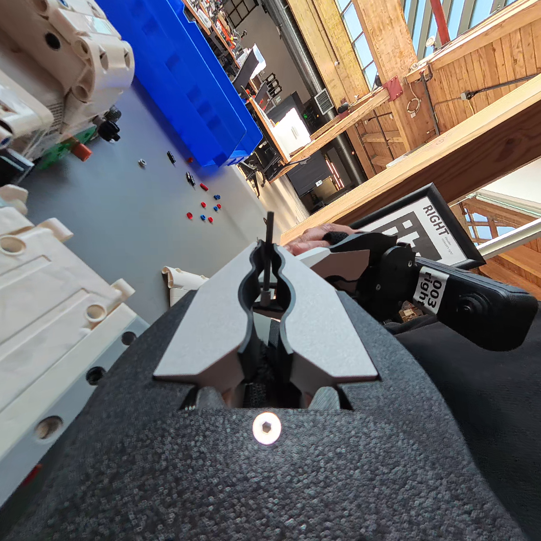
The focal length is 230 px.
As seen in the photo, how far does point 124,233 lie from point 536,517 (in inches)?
12.74

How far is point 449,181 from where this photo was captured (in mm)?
711

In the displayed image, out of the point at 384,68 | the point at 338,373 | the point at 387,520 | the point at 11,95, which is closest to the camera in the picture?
the point at 387,520

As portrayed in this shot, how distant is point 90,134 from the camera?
0.173 metres

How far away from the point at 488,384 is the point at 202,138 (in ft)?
1.535

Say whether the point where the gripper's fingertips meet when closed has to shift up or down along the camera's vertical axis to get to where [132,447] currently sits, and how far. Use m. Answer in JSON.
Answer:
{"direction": "down", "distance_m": 0.051}

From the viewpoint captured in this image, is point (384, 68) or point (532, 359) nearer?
point (532, 359)

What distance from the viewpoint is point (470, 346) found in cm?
21.3

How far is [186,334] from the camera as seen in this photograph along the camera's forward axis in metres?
0.076

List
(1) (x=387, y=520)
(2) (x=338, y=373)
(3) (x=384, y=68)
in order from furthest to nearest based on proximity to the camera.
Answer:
(3) (x=384, y=68) > (2) (x=338, y=373) > (1) (x=387, y=520)

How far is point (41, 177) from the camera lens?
15.8cm

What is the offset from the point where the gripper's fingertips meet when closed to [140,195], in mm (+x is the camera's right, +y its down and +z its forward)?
(-134, -63, 82)

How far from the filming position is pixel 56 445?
0.105 meters

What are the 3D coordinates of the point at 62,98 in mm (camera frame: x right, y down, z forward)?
(-103, -86, 113)

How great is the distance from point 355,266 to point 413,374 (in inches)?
5.03

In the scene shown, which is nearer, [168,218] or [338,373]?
[338,373]

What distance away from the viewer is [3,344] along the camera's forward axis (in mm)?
64

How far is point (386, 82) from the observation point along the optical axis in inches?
159.92

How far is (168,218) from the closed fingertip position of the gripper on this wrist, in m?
0.161

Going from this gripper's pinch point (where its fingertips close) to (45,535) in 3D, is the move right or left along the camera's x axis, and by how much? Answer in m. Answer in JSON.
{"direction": "left", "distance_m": 0.038}

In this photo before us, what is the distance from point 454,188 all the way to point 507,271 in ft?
16.241

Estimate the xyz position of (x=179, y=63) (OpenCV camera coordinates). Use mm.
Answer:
(-134, -305, 335)

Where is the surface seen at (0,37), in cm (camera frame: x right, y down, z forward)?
(-11.2, -9.6, 9.4)

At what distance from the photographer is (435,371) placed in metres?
0.205

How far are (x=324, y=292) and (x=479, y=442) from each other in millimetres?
164

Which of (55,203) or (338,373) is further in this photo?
(55,203)
